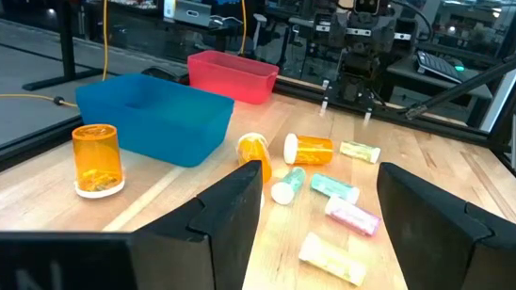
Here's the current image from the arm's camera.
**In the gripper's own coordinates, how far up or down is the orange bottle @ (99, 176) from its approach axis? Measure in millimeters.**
You'd move 105 mm down.

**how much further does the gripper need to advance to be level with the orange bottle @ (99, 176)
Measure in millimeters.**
182 mm or so.

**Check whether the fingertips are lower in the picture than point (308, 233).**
No.

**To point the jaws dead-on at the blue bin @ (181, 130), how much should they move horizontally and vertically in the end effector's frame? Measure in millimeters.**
The gripper should go 151 mm left and 82 mm down.

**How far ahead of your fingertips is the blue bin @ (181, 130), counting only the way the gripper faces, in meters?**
About 0.257 m along the axis.

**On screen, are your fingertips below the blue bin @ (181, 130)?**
Yes.

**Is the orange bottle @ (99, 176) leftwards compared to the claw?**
Yes.

